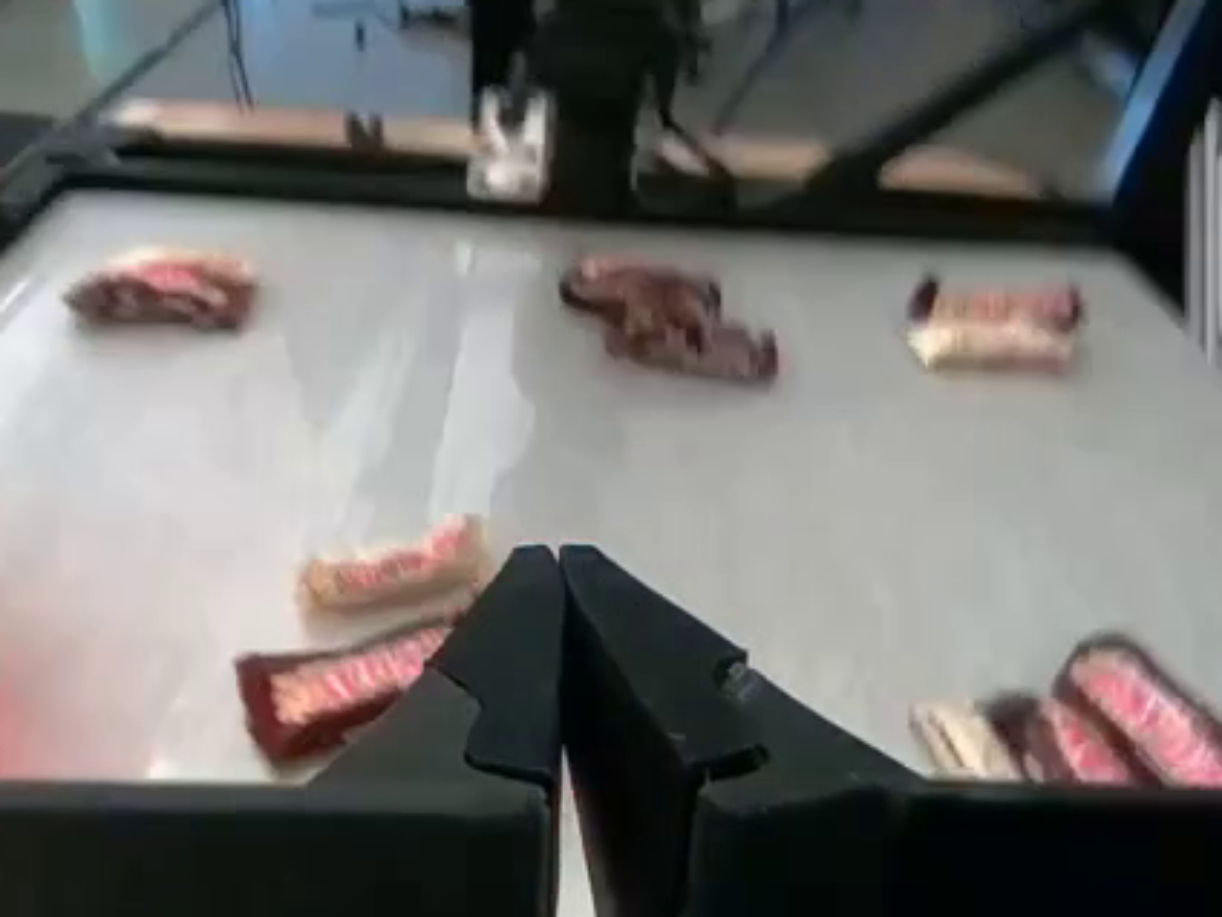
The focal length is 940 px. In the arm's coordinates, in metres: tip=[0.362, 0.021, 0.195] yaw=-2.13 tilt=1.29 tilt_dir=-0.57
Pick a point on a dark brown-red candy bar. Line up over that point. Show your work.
Dark brown-red candy bar: pixel (1116, 681)
Where the gripper would land: below the picture
Gap right in the picture ≈ 0.228 m
Gap up in the picture ≈ 0.148 m
Picture right, in the arm's axes = (cos(yaw), sin(yaw)) = (cos(-2.13), sin(-2.13)) = (-0.531, -0.848)
Picture up, in the arm's axes = (-sin(yaw), cos(yaw)) = (0.848, -0.531)
Move = gap right · picture right + gap up · picture up = 0.228 · (-0.531, -0.848) + 0.148 · (0.848, -0.531) = (0.004, -0.272) m
Goal = tip + move = (0.362, 0.021) + (0.004, -0.272) = (0.366, -0.251) m
Length of the move = √(0.004² + (-0.272)²) = 0.272 m
Lined up to begin with (within 0.02 m)? 0.272 ≥ 0.02, so no
